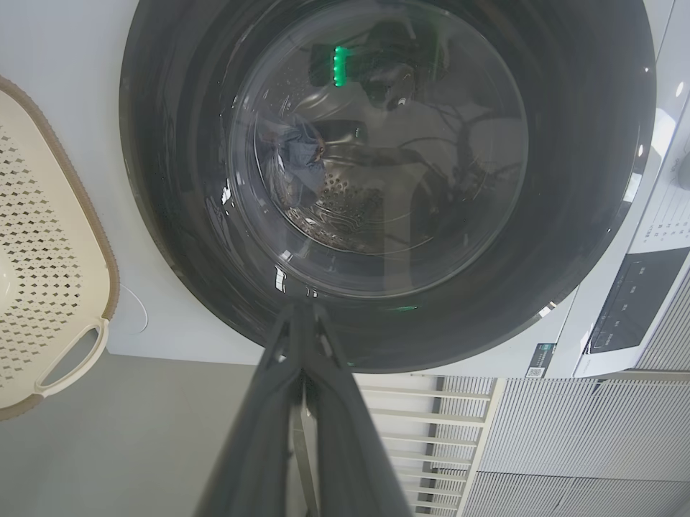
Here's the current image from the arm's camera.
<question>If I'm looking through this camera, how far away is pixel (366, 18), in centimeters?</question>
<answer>29.5 cm</answer>
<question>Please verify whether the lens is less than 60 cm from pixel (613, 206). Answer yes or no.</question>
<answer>yes</answer>
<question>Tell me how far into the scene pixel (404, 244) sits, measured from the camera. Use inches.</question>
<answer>15.8 in</answer>
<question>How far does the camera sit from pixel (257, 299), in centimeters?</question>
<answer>39.1 cm</answer>
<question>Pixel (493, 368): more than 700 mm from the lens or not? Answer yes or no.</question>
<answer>no</answer>
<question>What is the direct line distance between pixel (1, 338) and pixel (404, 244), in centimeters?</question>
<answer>48.1 cm</answer>
